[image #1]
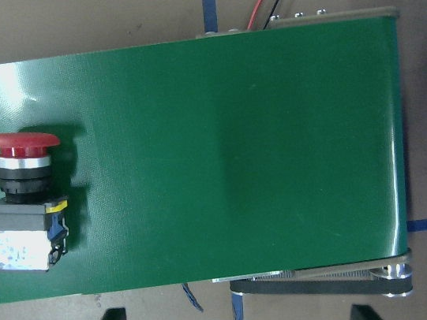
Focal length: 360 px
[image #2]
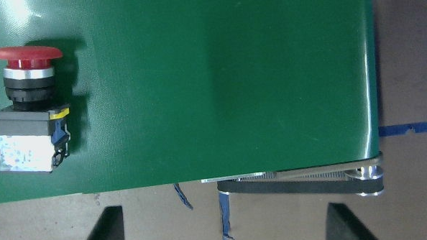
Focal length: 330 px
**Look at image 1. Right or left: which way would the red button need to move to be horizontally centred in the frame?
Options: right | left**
right

